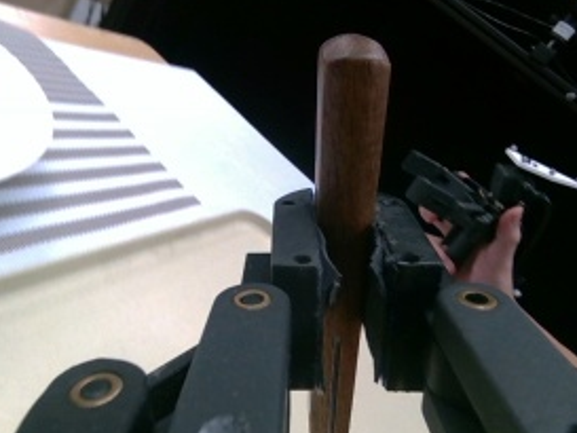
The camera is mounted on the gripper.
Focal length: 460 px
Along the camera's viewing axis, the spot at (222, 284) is thirty-three centimetres out.
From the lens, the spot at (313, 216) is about ten centimetres away.
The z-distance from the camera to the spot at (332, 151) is nine centimetres.
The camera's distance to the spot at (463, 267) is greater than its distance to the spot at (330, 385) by thirty-seven centimetres.
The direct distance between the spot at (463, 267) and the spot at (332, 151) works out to forty-three centimetres.
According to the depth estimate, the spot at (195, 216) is thirty-eight centimetres from the camera.
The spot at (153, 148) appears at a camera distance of forty-two centimetres.
